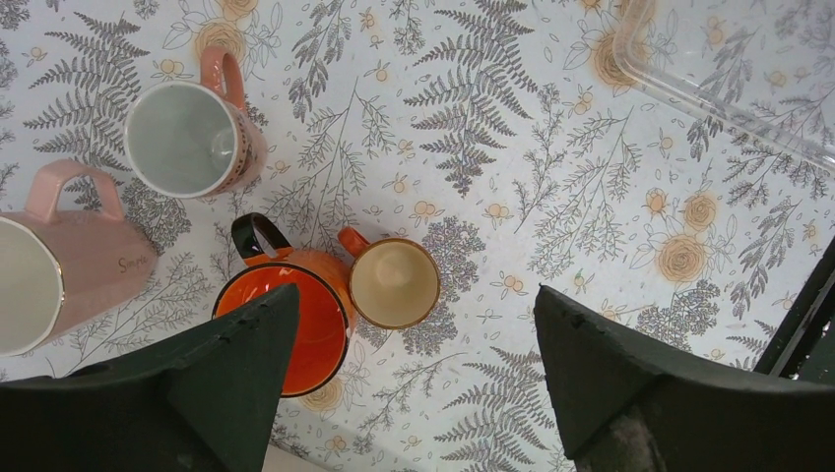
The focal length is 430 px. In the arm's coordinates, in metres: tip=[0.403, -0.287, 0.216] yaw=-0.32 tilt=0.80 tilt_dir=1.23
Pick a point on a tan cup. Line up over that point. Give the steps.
Tan cup: at (77, 255)
Spot straight below the gripper: (412, 251)
Gap right in the picture ≈ -0.200 m
Gap up in the picture ≈ 0.002 m
Picture right, in the arm's axes = (cos(yaw), sin(yaw)) = (cos(-0.32), sin(-0.32)) = (0.949, -0.315)
Picture up, in the arm's axes = (-sin(yaw), cos(yaw)) = (0.315, 0.949)
Move = gap right × picture right + gap up × picture up = -0.200 × (0.949, -0.315) + 0.002 × (0.315, 0.949) = (-0.189, 0.065) m
Goal = tip + move = (0.403, -0.287) + (-0.189, 0.065) = (0.214, -0.222) m
Length of the move = √((-0.189)² + 0.065²) = 0.200 m
Lined up before moving (within 0.02 m)? 0.200 ≥ 0.02, so no
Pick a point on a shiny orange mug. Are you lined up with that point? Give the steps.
Shiny orange mug: at (305, 267)
Spot straight below the gripper: (412, 251)
Gap right in the picture ≈ -0.066 m
Gap up in the picture ≈ -0.007 m
Picture right, in the arm's axes = (cos(yaw), sin(yaw)) = (cos(-0.32), sin(-0.32)) = (0.949, -0.315)
Picture up, in the arm's axes = (-sin(yaw), cos(yaw)) = (0.315, 0.949)
Move = gap right × picture right + gap up × picture up = -0.066 × (0.949, -0.315) + (-0.007) × (0.315, 0.949) = (-0.065, 0.014) m
Goal = tip + move = (0.403, -0.287) + (-0.065, 0.014) = (0.338, -0.273) m
Length of the move = √((-0.065)² + 0.014²) = 0.066 m
Lined up (within 0.02 m)? 0.066 ≥ 0.02, so no
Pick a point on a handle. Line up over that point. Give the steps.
Handle: at (65, 169)
Spot straight below the gripper: (412, 251)
Gap right in the picture ≈ -0.203 m
Gap up in the picture ≈ 0.052 m
Picture right, in the arm's axes = (cos(yaw), sin(yaw)) = (cos(-0.32), sin(-0.32)) = (0.949, -0.315)
Picture up, in the arm's axes = (-sin(yaw), cos(yaw)) = (0.315, 0.949)
Move = gap right × picture right + gap up × picture up = -0.203 × (0.949, -0.315) + 0.052 × (0.315, 0.949) = (-0.176, 0.113) m
Goal = tip + move = (0.403, -0.287) + (-0.176, 0.113) = (0.227, -0.174) m
Length of the move = √((-0.176)² + 0.113²) = 0.209 m
Lined up before moving (within 0.02 m)? 0.209 ≥ 0.02, so no
